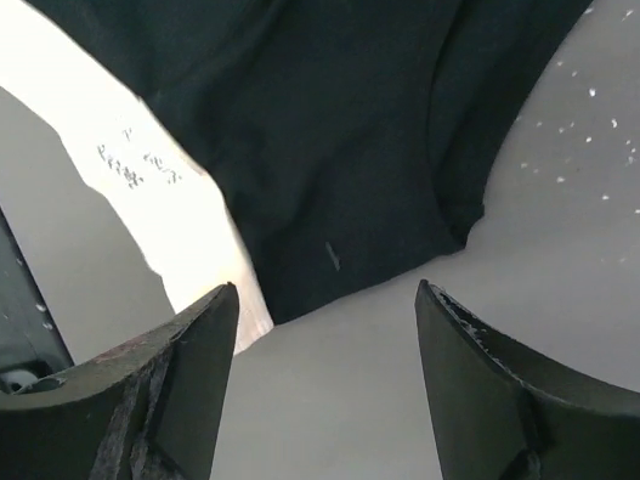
how far away is point 251,436 from the camera in this shot
Use cm. Tell me briefly. The camera is separated from point 251,436 by 25.6 centimetres.
I want to know how far point 154,229 is from the camera. Use cm. Tell me briefly. Point 154,229 appears at a camera distance of 22.3 centimetres.
Give me the range from the camera to point 259,72. Use cm. Answer in a sentence. Seen from the camera, point 259,72 lies at a depth of 19.6 centimetres.
how far away is point 373,372 from the camera in this shot
Use cm. Answer in a sentence. From where the picture was taken, point 373,372 is about 23.6 centimetres away.
Estimate depth: point 633,201. Use cm. Tell me briefly. By my estimate, point 633,201 is 19.6 centimetres from the camera.
